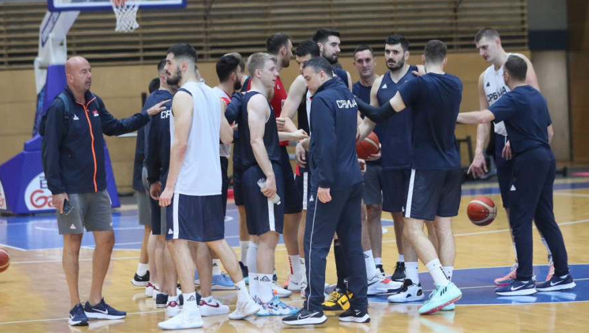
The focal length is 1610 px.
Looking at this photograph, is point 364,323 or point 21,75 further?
point 21,75

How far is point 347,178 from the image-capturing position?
466 inches

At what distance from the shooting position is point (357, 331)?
37.5 feet

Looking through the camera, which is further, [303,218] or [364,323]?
[303,218]

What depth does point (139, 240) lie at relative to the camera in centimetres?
2200

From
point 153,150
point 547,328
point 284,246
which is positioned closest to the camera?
point 547,328

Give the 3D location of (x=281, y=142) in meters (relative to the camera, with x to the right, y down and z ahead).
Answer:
(-0.12, -0.21, 14.30)

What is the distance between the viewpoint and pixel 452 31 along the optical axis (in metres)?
38.2

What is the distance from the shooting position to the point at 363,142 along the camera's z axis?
47.4 feet

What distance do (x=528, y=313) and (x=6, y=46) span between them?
23.8m

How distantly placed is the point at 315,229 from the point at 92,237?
11.5m

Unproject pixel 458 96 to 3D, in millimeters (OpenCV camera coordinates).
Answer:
(1299, -551, 12786)

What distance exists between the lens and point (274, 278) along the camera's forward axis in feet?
50.3

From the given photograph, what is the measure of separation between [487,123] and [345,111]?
11.0 ft

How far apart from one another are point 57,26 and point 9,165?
2.77 m

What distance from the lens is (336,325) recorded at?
11978mm

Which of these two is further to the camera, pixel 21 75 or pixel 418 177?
pixel 21 75

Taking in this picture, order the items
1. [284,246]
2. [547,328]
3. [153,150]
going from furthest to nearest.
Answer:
[284,246], [153,150], [547,328]

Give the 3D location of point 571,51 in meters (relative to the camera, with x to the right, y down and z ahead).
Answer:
(7.25, -3.01, 42.30)

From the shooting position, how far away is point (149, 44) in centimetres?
3531

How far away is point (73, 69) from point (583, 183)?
21530mm

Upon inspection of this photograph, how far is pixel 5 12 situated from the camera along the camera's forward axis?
112ft

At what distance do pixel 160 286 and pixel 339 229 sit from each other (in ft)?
7.92
